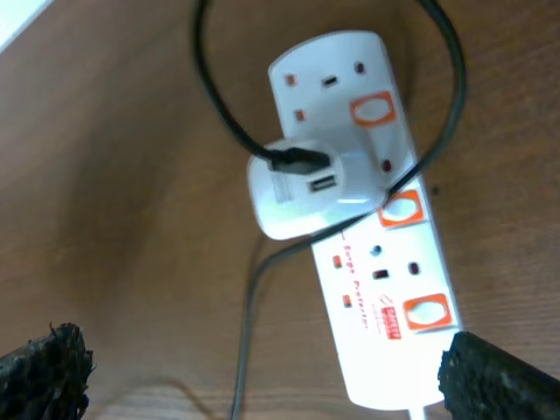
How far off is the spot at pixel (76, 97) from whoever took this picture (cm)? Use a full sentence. Seen from the camera, the spot at pixel (76, 97) lies at a depth of 36.1 cm.
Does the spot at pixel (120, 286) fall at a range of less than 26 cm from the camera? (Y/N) N
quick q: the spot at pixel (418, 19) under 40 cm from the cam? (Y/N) Y
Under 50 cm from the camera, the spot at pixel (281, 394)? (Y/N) Y
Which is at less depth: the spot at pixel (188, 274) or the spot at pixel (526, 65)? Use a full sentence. Comparing how far the spot at pixel (188, 274) and the spot at pixel (526, 65) are from the camera, the nearer is the spot at pixel (526, 65).
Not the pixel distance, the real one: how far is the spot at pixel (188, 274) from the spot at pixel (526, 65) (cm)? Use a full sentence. Taking depth into account, the spot at pixel (188, 274) and the spot at pixel (526, 65) are 25.6 cm apart.
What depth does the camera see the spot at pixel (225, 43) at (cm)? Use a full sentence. The estimated depth of the spot at pixel (225, 43) from the camera is 27.6 cm.
